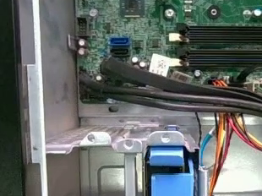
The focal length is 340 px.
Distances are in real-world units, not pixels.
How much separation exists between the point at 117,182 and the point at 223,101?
14.4 cm

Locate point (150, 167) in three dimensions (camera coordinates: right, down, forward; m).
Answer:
(0.010, 0.035, 0.164)

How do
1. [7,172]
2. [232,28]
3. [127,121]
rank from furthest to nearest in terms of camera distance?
[127,121], [232,28], [7,172]

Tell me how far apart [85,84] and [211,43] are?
0.11 metres

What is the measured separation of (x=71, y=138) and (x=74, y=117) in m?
0.10

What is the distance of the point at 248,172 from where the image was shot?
0.31 metres

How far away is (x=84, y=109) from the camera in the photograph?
1.050 ft

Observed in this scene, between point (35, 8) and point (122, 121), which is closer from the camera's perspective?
point (35, 8)

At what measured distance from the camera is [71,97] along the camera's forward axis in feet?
0.98

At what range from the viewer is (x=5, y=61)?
0.15 m

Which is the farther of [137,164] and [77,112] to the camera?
[77,112]

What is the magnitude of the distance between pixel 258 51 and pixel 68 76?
16.5cm

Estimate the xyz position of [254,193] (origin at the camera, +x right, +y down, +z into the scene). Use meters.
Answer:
(0.122, 0.094, 0.311)

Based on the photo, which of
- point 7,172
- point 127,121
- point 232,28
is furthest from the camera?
point 127,121

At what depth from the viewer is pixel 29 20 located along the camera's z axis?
0.16 m

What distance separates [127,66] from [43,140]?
0.10 m

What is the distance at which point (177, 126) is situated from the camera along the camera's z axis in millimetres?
285

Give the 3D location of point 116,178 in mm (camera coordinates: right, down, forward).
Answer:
(-14, 79, 324)

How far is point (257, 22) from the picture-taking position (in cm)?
29.5

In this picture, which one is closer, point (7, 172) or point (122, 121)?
point (7, 172)

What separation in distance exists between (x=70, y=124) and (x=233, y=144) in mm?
154

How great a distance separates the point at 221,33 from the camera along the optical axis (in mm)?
294

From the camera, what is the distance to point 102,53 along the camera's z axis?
1.011 feet
